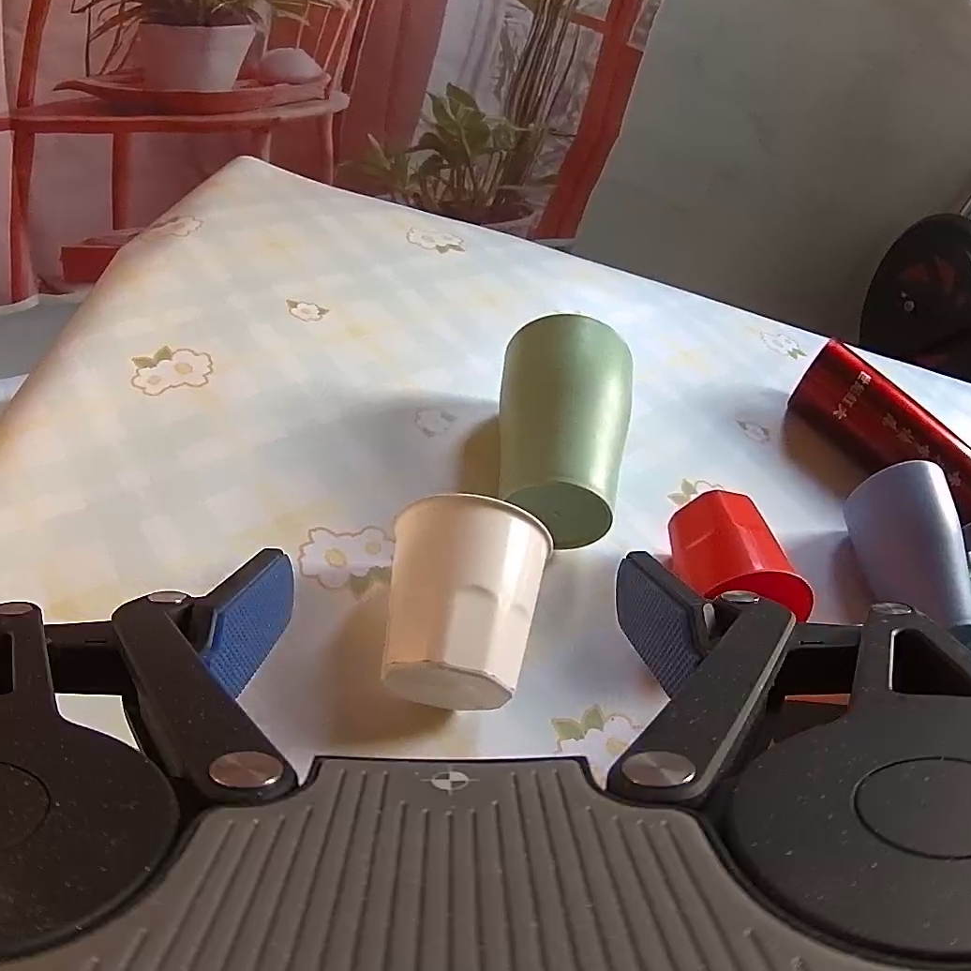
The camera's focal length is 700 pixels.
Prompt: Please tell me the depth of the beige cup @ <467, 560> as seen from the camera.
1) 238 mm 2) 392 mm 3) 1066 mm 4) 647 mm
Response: 1

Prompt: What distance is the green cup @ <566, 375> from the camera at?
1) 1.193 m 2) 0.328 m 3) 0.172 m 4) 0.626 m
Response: 2

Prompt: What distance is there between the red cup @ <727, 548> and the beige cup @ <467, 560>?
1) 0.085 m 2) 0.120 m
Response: 2

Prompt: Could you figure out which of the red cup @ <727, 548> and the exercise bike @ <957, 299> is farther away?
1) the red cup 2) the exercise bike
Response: 2

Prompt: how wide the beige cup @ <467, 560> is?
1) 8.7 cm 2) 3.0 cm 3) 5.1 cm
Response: 3

